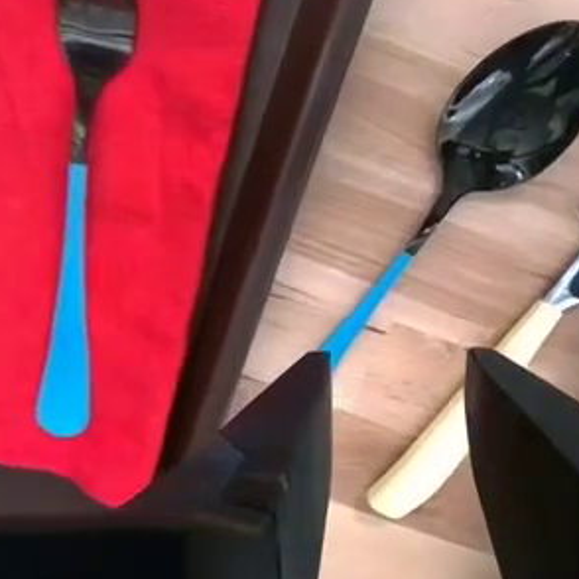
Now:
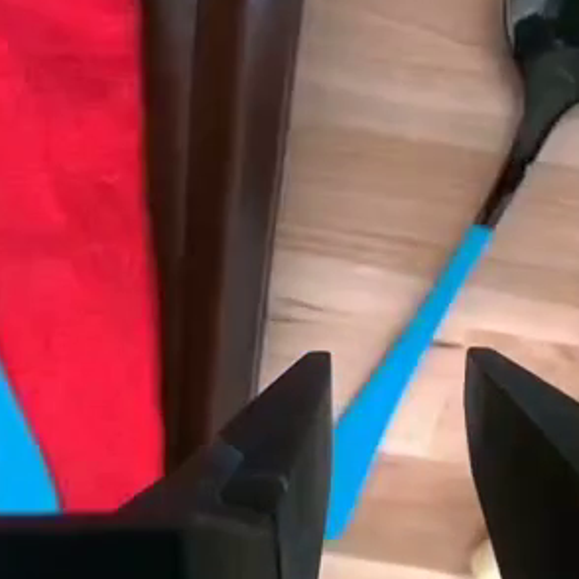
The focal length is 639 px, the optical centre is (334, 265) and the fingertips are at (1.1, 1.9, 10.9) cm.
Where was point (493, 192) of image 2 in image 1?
[416, 235]
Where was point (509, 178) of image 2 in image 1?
[427, 228]
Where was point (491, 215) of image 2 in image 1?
[413, 249]
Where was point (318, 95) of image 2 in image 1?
[326, 161]
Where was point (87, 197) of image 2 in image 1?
[178, 194]
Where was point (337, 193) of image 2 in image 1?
[326, 220]
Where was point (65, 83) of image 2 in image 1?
[188, 126]
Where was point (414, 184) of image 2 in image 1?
[372, 222]
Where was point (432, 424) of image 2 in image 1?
[358, 387]
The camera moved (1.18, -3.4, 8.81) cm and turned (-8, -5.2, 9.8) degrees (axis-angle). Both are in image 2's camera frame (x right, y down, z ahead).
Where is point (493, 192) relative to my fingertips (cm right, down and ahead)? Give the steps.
Match in image 1: (416, 235)
Lens distortion: small
Corrected for the turn = (416, 235) rotated by (8, 5.2, -9.8) degrees = (463, 124)
Shift in y = 124 - 192 = -68 px
Pixels from centre = 124 - 265 = -141 px
Depth = (focal length * move down - pixels from centre * move ahead) / shift = (639 * (-3.4) - (-141) * 8.81) / (-68) = (-2172.6 - (-1242.21)) / (-68) = -930.39 / (-68) = 13.7 cm
Right of the camera = (x - centre x) * depth / focal length = (493 - 334) * 13.7 / 639 = 3.4 cm
Down from the camera = (y - centre y) * depth / focal length = (192 - 265) * 13.7 / 639 = -1.6 cm
Offset = (right, down, depth) - fingertips = (3.4, -1.6, 13.7) - (1.1, 1.9, 10.9) = (2.3, -3.5, 2.8) cm
Between the fingers? no
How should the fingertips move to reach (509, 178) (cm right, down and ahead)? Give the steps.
Match in image 1: (427, 228)
Lens distortion: small
Corrected for the turn = (427, 228) rotated by (8, 5.2, -9.8) degrees = (474, 115)
Shift in y = 115 - 178 = -63 px
Pixels from centre = 115 - 265 = -150 px
Depth = (focal length * move down - pixels from centre * move ahead) / shift = (639 * (-3.4) - (-150) * 8.81) / (-63) = (-2172.6 - (-1321.5)) / (-63) = -851.1 / (-63) = 13.5 cm
Right of the camera = (x - centre x) * depth / focal length = (509 - 334) * 13.5 / 639 = 3.7 cm
Down from the camera = (y - centre y) * depth / focal length = (178 - 265) * 13.5 / 639 = -1.8 cm
Offset = (right, down, depth) - fingertips = (3.7, -1.8, 13.5) - (1.1, 1.9, 10.9) = (2.6, -3.7, 2.6) cm
Between the fingers? no
